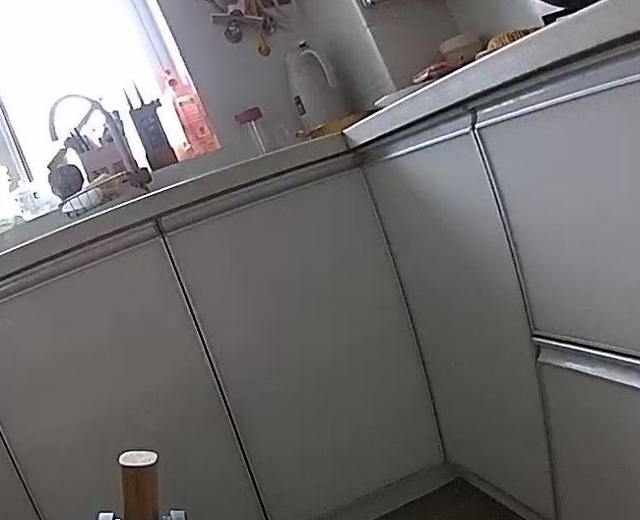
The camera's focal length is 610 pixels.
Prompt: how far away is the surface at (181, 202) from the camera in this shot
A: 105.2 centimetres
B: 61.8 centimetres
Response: A

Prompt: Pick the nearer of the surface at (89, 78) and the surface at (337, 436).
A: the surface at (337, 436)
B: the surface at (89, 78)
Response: A

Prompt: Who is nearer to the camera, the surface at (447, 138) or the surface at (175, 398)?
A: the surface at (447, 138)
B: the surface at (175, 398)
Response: A

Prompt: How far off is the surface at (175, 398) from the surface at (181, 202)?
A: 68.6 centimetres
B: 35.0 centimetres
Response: B

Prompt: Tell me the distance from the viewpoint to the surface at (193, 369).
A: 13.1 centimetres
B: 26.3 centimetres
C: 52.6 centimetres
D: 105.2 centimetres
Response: D

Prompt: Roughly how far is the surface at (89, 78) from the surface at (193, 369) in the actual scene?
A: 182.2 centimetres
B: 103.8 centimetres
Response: B

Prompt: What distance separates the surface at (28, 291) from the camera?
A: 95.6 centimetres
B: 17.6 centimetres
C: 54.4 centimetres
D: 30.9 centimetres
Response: A

